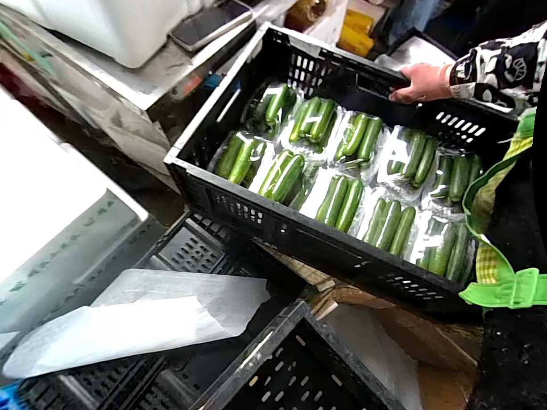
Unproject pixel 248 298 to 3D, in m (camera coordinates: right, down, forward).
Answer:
(-0.067, 0.248, 0.712)

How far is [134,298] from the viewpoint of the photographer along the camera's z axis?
685mm

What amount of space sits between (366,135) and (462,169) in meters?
0.219

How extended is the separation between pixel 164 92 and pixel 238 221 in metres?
0.284

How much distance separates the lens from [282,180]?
0.529m

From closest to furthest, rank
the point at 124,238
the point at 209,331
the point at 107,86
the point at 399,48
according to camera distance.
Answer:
the point at 107,86, the point at 209,331, the point at 124,238, the point at 399,48

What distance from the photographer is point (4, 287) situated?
593mm

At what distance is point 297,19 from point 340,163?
0.767 metres

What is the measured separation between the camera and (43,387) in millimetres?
607

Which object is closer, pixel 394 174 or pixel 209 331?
pixel 394 174

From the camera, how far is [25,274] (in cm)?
61.5

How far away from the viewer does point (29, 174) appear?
38.53 inches

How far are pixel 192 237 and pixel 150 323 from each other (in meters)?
0.237

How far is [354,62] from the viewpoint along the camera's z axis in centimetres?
56.1

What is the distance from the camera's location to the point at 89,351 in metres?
0.625

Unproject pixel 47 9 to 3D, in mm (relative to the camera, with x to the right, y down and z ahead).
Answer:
(-398, -345, 475)

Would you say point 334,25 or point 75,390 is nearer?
point 75,390

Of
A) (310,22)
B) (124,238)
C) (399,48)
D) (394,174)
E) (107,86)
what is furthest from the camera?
(399,48)

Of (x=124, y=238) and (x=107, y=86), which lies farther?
(x=124, y=238)

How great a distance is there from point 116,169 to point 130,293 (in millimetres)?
720

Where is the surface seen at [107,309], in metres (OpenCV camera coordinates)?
(-0.409, 0.258, 0.666)

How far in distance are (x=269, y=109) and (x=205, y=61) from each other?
6.49 inches

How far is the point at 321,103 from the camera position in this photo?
0.620 meters
